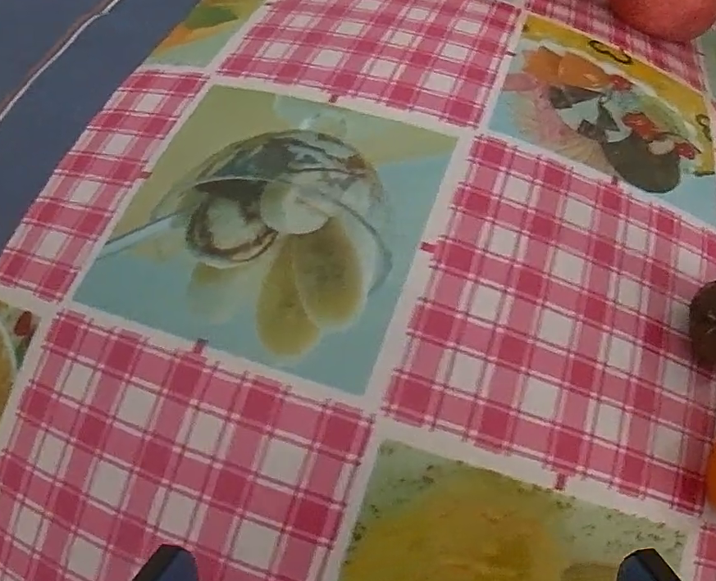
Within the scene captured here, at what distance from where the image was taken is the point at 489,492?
141 millimetres

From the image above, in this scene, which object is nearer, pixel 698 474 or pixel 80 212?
pixel 698 474

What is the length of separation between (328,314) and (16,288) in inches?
5.09

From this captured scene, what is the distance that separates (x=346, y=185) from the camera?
7.49 inches

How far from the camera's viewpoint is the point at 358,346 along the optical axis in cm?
16.1

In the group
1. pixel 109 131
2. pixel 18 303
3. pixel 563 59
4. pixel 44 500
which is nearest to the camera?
pixel 44 500

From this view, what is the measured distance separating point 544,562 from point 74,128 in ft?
0.884

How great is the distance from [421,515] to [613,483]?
6.6cm

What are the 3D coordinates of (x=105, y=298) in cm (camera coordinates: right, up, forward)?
(-9.2, 0.1, 16.9)

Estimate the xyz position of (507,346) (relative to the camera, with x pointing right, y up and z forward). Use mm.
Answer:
(50, -18, 163)

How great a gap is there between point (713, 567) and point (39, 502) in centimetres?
24.1

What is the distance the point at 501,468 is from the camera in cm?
14.4

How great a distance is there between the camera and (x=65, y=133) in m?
0.210

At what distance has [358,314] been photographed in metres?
0.167

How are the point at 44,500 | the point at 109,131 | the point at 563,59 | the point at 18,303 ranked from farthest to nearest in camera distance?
the point at 563,59 → the point at 109,131 → the point at 18,303 → the point at 44,500

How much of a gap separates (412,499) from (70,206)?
17.8 centimetres

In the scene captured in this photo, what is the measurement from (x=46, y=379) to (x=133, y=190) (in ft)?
0.267

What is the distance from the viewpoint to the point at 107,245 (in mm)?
179

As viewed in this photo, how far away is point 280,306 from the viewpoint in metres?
0.167

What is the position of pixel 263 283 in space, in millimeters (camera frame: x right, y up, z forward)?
(-32, 3, 171)

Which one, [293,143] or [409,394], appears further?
[293,143]

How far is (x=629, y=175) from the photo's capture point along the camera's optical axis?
0.647 ft

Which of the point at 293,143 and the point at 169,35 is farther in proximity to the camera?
the point at 169,35
